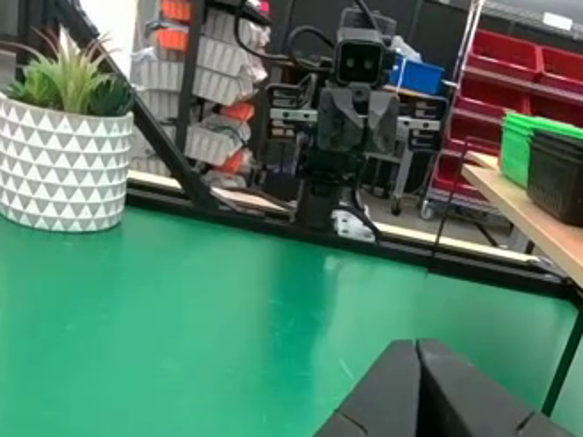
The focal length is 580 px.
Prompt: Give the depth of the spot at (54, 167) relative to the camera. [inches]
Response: 23.7

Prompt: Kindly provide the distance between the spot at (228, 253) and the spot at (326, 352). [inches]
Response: 8.7

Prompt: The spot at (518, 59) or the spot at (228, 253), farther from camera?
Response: spot at (518, 59)

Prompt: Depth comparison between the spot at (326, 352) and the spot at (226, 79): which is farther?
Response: spot at (226, 79)

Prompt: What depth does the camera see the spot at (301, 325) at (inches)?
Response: 20.2

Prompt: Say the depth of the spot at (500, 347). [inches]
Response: 21.6

